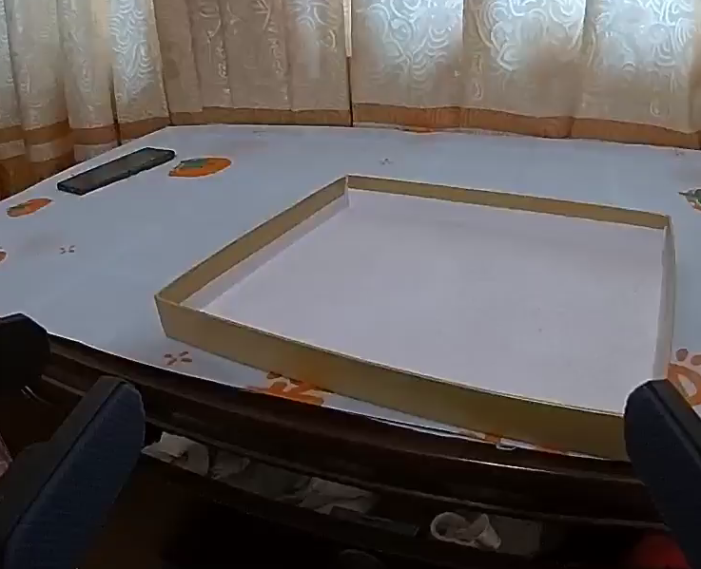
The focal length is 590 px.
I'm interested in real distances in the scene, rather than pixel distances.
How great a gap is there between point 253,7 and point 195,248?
0.415 meters

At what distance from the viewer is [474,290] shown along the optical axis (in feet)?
1.154

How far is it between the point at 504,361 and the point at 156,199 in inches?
15.32

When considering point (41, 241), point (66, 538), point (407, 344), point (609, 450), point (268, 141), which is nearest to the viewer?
point (66, 538)

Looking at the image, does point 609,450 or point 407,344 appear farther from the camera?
point 407,344

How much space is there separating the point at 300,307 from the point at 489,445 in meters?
0.150

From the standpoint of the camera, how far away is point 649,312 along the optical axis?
315 mm

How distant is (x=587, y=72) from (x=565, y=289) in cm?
37.7

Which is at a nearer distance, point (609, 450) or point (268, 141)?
point (609, 450)

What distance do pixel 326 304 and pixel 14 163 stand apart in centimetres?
86.6

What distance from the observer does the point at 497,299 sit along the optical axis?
1.120 feet

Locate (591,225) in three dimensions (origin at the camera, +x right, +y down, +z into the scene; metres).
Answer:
(0.179, -0.041, 0.408)

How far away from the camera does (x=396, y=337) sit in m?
0.317

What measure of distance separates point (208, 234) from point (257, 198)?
8.4cm

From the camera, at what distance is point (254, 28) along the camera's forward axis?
0.710 metres

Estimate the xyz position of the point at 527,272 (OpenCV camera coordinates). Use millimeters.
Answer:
(113, -7, 364)

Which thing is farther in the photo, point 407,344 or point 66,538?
point 407,344

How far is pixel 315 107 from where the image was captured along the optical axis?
74.8 cm

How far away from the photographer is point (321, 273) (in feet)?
1.261

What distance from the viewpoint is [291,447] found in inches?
10.83

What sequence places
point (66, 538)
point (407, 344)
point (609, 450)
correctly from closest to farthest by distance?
point (66, 538) < point (609, 450) < point (407, 344)

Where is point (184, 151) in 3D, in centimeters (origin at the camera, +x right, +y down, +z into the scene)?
(-21.2, -16.4, 70.2)

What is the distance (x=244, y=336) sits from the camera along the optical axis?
0.298 m
